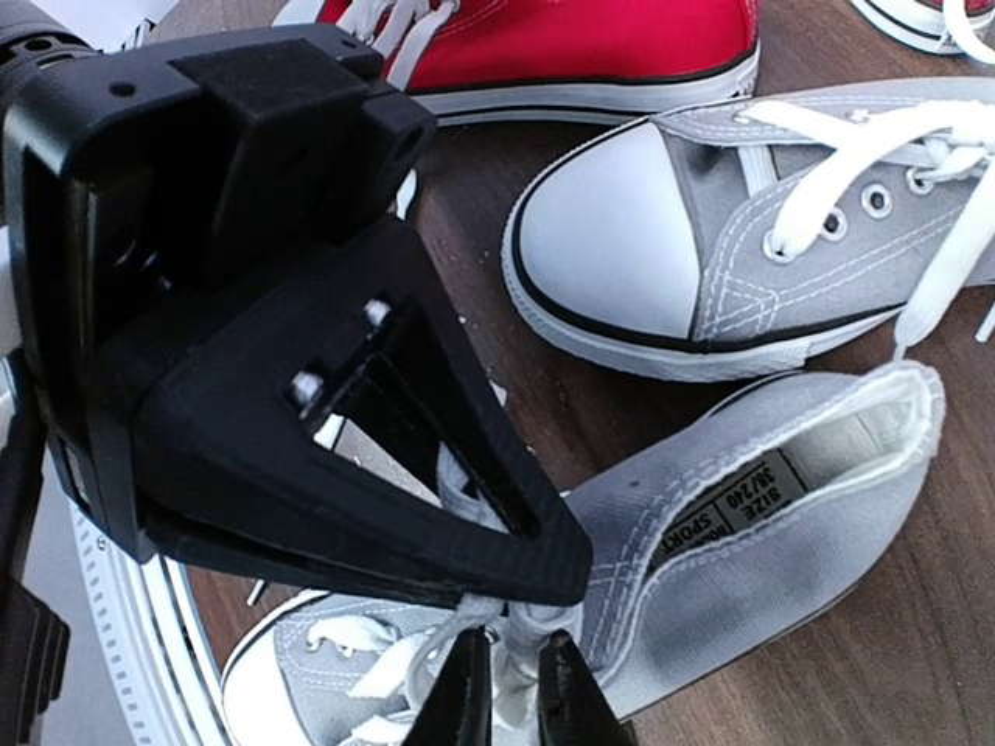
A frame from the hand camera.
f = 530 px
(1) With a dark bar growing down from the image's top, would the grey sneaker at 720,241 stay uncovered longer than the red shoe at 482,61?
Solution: yes
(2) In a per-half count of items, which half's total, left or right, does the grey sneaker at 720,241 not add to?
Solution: left
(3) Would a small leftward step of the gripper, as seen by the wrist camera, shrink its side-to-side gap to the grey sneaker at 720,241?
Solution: no
